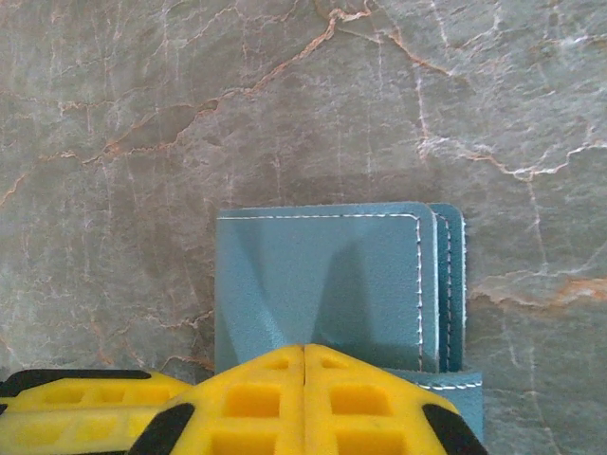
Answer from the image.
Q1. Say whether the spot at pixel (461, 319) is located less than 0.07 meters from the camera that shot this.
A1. No

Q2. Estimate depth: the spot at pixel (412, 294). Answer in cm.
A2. 8.6

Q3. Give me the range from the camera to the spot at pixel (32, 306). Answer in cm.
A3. 21.6

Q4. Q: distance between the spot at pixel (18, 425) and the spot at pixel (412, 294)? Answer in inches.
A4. 3.9

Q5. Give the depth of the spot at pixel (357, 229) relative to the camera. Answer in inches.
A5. 3.6

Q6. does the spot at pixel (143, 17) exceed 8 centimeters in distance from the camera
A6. Yes

